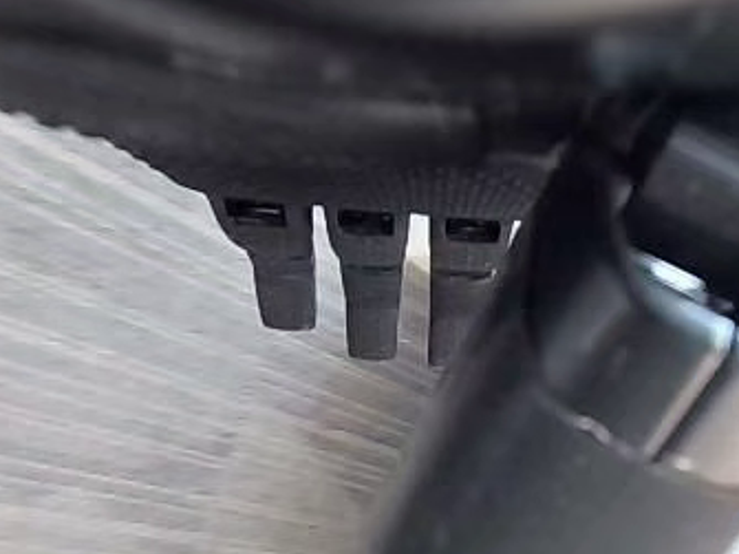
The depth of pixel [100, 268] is 698 mm.
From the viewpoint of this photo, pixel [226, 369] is 779 mm away.
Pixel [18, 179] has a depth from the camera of 660 mm.
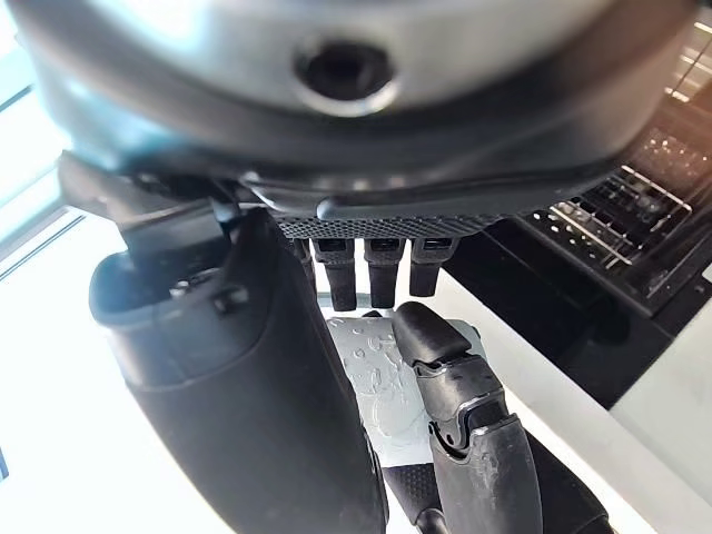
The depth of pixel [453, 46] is 41 mm.
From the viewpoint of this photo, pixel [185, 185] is 53 mm away.
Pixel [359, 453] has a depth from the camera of 88 mm.
